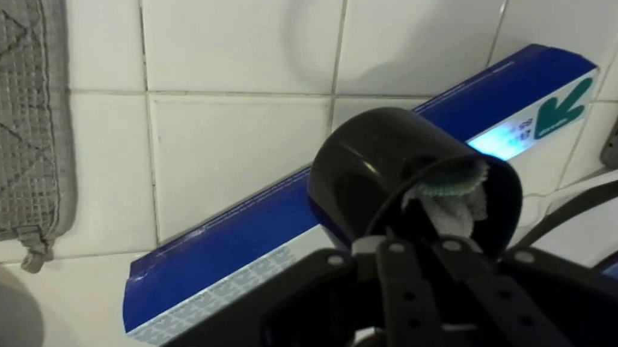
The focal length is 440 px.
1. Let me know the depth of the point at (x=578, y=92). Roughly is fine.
The range from the camera to the point at (x=578, y=92) is 11 in.
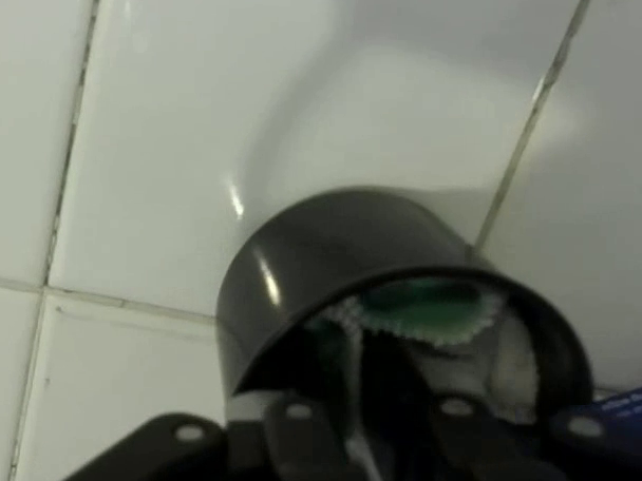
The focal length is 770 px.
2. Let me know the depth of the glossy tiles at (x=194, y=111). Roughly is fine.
The range from the camera to the glossy tiles at (x=194, y=111) is 8 in.
